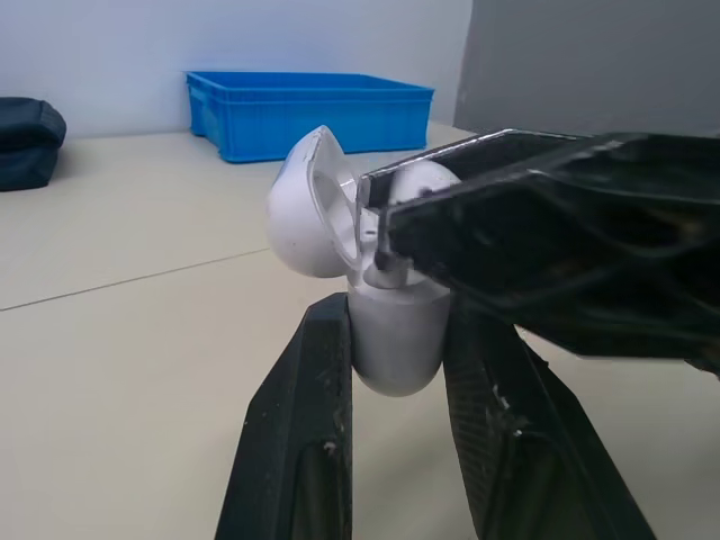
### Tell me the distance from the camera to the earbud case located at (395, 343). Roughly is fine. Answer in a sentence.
The camera is 3 inches from the earbud case located at (395, 343).

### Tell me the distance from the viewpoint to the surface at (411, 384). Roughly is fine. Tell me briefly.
Around 3 inches.

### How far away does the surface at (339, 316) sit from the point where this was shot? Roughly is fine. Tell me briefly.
Somewhere near 3 inches.

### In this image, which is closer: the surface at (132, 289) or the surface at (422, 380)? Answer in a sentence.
The surface at (422, 380) is closer to the camera.

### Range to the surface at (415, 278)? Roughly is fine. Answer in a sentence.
It's 3 inches away.

